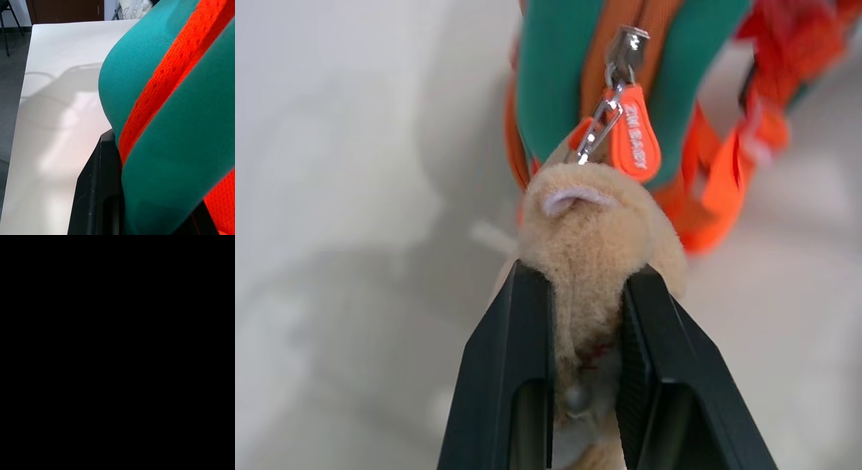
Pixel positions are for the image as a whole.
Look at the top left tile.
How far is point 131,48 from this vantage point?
0.069m

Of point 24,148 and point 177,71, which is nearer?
point 177,71

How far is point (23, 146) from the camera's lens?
29.7 cm

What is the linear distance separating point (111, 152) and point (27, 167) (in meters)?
0.247

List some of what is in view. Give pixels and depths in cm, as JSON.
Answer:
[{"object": "teal padded strap", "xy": [129, 68], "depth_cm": 6.7}]

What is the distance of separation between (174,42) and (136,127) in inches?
1.19

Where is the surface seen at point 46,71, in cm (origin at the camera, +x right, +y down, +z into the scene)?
(-16.1, -10.5, 43.4)

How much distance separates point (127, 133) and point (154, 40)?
0.032m

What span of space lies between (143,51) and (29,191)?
0.249 meters

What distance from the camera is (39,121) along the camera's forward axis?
0.333 meters

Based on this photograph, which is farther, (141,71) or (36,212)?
(36,212)

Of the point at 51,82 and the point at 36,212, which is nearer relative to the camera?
the point at 36,212

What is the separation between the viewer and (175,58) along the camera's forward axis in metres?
0.061

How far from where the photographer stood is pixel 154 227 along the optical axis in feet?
0.203

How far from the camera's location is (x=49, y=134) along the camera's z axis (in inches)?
12.37

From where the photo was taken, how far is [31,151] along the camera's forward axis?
29.1 centimetres

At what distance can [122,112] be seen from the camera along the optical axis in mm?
68

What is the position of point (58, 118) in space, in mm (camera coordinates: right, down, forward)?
(-104, 2, 338)
